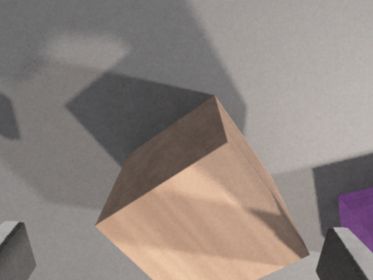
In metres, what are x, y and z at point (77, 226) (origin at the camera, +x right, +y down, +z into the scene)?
(-0.054, 0.042, 0.137)

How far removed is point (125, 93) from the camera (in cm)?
11.0

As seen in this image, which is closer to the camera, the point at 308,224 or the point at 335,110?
the point at 335,110

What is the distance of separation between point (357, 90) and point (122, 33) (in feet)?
0.298

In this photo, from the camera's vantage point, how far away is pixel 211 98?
108mm

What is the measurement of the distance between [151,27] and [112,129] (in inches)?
1.69

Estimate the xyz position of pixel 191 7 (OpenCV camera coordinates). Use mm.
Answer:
(2, -46, 97)

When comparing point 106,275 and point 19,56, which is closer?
point 19,56

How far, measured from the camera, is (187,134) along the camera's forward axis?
3.61 inches

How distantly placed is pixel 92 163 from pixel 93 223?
33 mm

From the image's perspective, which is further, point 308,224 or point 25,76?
point 308,224

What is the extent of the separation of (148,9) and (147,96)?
31 mm

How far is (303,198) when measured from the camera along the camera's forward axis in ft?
0.419

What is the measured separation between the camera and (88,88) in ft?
0.358

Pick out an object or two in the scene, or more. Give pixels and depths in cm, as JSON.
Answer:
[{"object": "cube", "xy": [201, 209], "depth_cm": 7.6}]

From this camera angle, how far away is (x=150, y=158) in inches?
3.81

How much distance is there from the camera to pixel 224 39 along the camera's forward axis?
0.101m

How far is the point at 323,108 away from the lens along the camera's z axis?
11.0 centimetres
